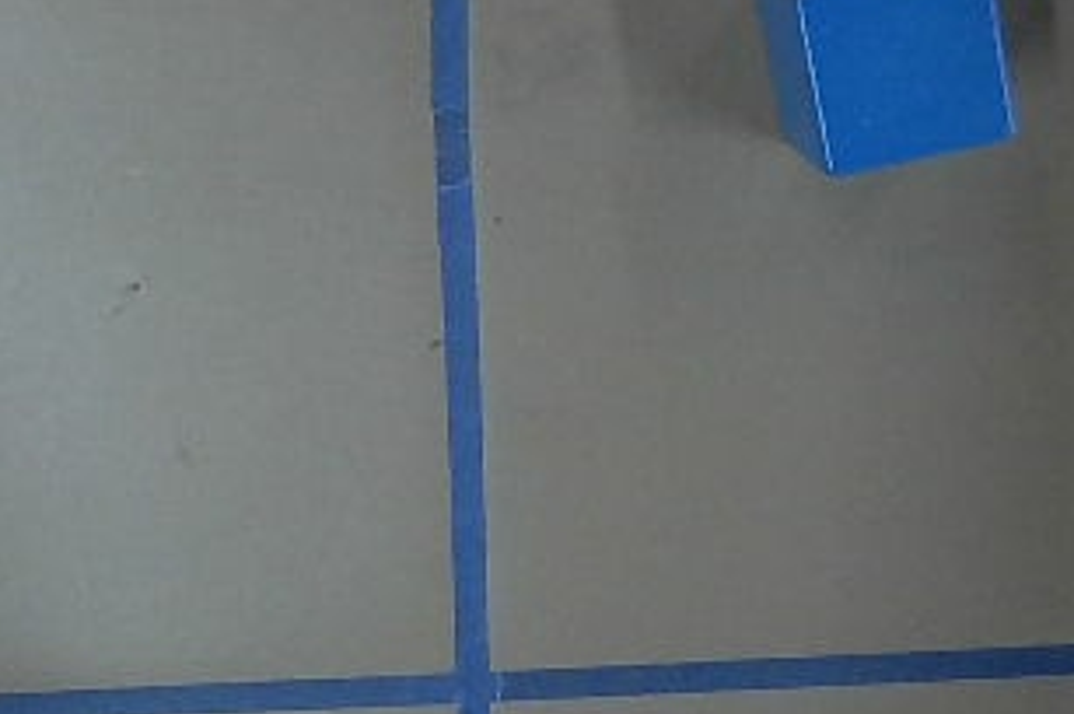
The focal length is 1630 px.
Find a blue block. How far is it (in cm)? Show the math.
Location: (890, 64)
Opposite edges: (776, 78), (999, 34)
Apparent size = √((999 - 776)² + (78 - 34)²) = 227 px
Real size ≈ 5.7 cm
Depth = focal length · real size / apparent size = 1630 · 5.7 / 227 = 40.9 cm
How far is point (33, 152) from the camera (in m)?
0.461
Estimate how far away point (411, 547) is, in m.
0.486
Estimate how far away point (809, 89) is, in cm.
41.3
